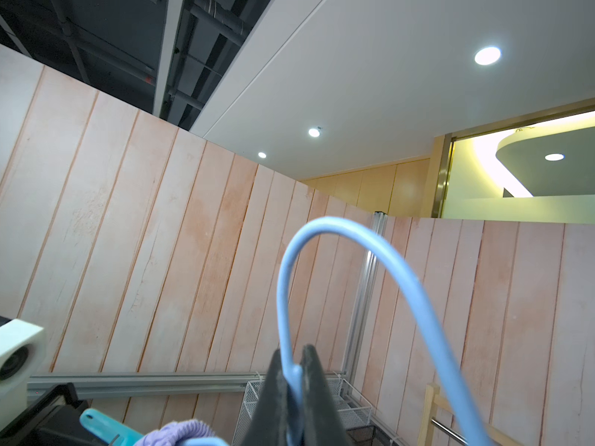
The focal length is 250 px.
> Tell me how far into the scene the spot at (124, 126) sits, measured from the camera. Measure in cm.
49 centimeters
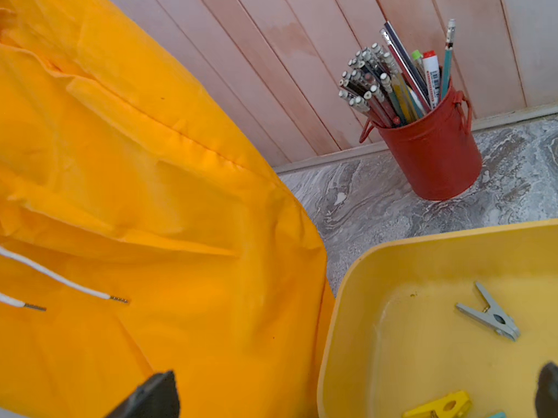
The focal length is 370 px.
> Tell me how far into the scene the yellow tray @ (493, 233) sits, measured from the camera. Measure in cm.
28 centimeters
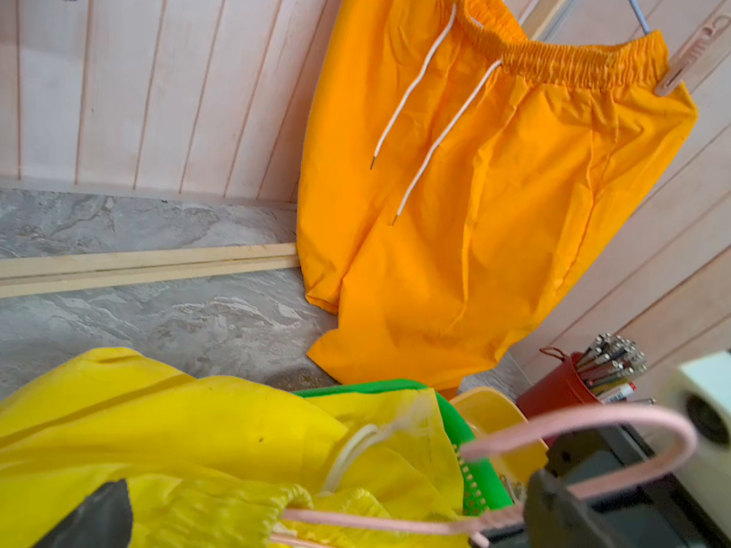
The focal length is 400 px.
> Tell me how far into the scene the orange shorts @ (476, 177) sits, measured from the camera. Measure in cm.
51 centimeters
